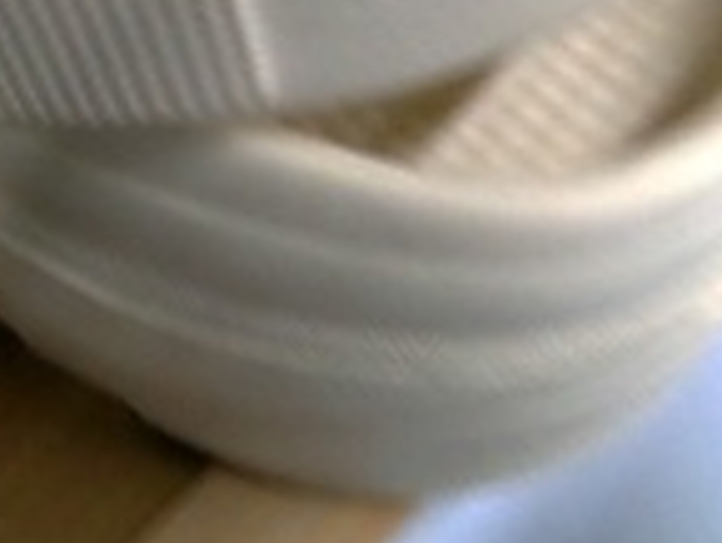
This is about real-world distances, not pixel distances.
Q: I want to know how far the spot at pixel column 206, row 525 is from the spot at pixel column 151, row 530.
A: 0.6 centimeters.
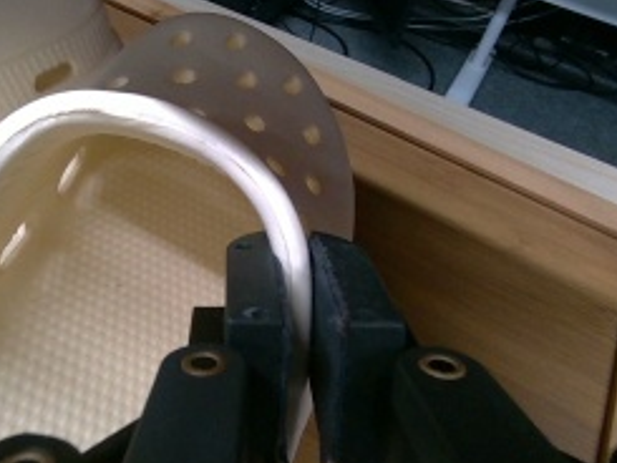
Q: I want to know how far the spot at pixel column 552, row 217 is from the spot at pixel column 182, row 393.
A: 25.7 centimeters.
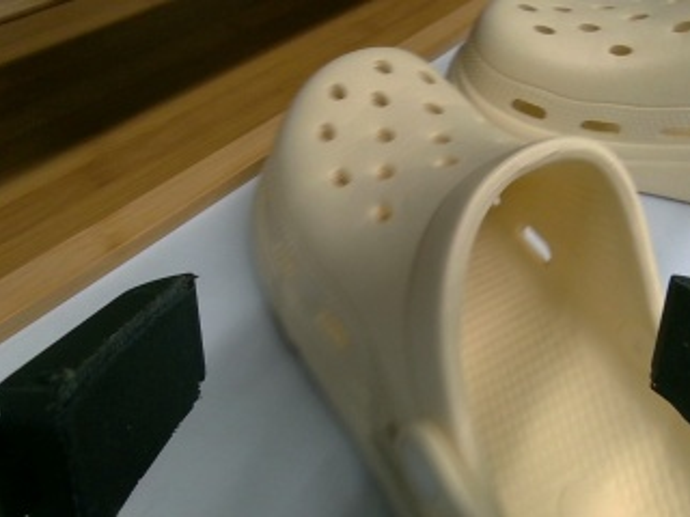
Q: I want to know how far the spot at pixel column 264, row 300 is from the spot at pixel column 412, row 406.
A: 10.7 centimeters.
